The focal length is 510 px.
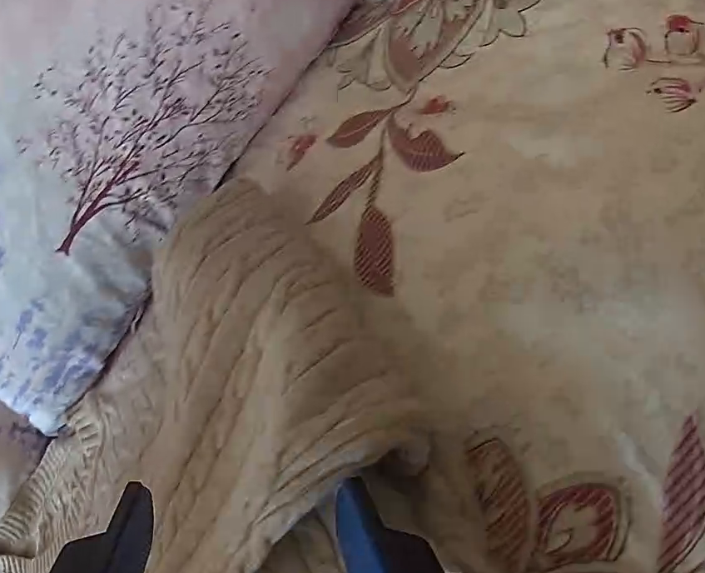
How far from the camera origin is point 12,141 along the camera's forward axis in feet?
0.659

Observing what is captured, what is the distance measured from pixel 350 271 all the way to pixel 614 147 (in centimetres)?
10.0

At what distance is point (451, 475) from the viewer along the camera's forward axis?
127 mm

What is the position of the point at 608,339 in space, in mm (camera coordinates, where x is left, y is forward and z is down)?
(-62, 112, 10)

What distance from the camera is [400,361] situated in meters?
0.155

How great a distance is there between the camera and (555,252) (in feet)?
0.427

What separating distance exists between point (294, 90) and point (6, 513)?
0.374 meters

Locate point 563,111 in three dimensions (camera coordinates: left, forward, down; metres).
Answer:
(-0.066, 0.142, -0.055)

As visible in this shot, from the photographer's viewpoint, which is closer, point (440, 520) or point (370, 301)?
point (440, 520)

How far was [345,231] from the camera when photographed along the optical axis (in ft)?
0.635

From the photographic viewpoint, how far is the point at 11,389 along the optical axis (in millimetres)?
267

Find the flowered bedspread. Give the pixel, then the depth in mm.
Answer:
(618, 222), 119 mm

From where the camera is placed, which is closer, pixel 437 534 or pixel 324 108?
pixel 437 534

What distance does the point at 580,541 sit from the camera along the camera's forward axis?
9.8 cm

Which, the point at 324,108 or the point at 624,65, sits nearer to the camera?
the point at 624,65

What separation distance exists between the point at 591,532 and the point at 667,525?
1.9cm

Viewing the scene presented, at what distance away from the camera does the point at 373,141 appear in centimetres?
20.0

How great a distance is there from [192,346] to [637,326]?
15.4 centimetres
